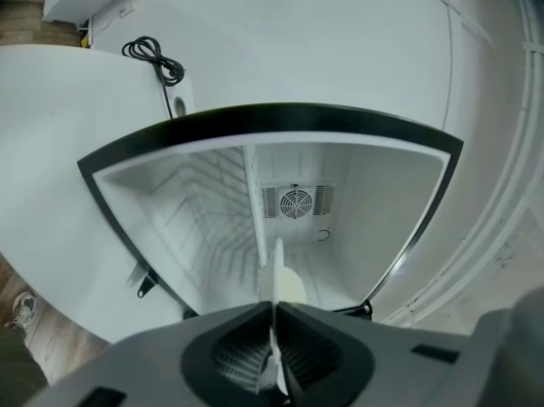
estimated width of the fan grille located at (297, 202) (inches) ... 3.1
